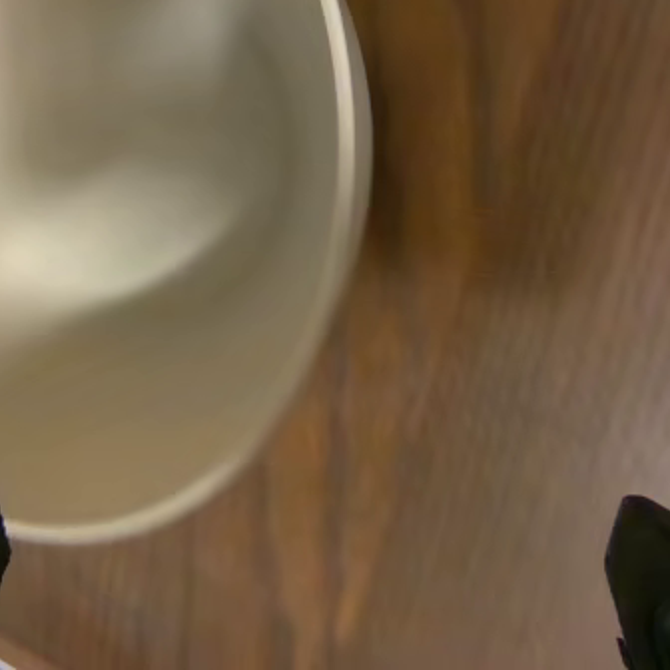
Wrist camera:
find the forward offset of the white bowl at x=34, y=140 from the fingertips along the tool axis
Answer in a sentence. For the fingertips to be even with the white bowl at x=34, y=140, the arm must advance 13.2 centimetres.
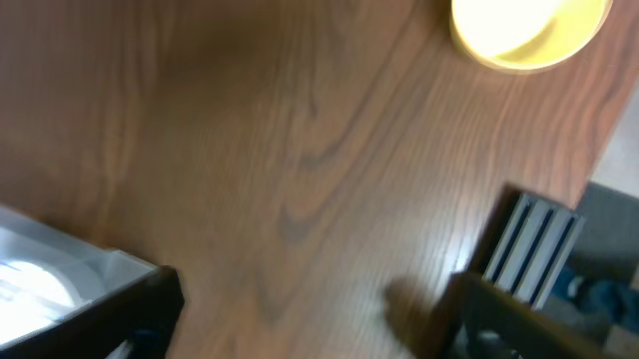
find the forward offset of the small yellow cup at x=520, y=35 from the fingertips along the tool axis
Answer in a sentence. For the fingertips to be even with the small yellow cup at x=520, y=35, the arm must advance 26.4 centimetres.
